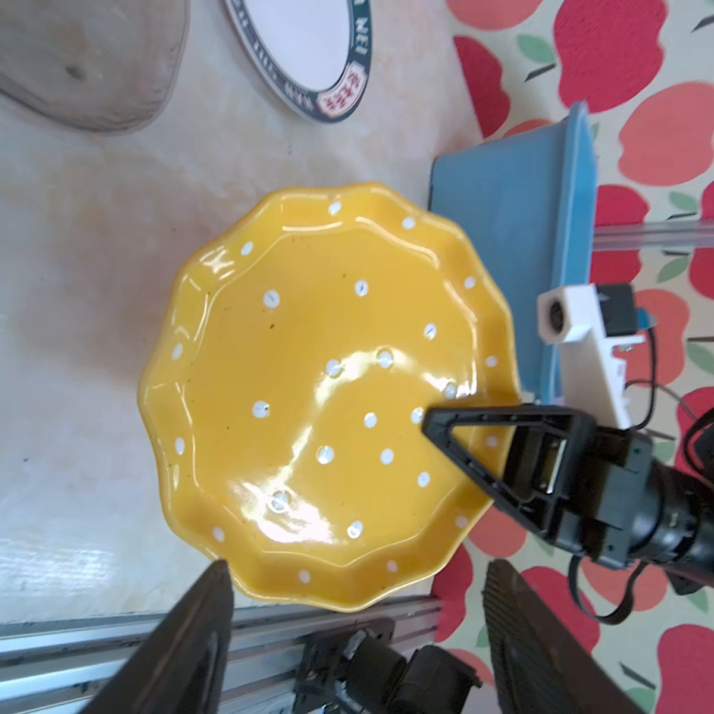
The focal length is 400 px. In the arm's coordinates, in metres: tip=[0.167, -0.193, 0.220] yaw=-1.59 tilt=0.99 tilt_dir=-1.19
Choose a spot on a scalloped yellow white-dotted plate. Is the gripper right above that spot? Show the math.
Scalloped yellow white-dotted plate: pixel (340, 321)
Going straight down, the gripper lands at: (34, 419)
Error right in the picture ≈ 0.096 m
Error up in the picture ≈ 0.049 m
Picture right, in the arm's axes = (cos(yaw), sin(yaw)) = (cos(-1.59), sin(-1.59)) = (-0.019, -1.000)
Picture up, in the arm's axes = (-sin(yaw), cos(yaw)) = (1.000, -0.019)
Move = error right × picture right + error up × picture up = 0.096 × (-0.019, -1.000) + 0.049 × (1.000, -0.019) = (0.047, -0.097) m
Goal = tip + move = (0.167, -0.193) + (0.047, -0.097) = (0.214, -0.290) m
Distance to move = √(0.047² + (-0.097)²) = 0.108 m
Lined up (within 0.02 m)? 0.108 ≥ 0.02, so no
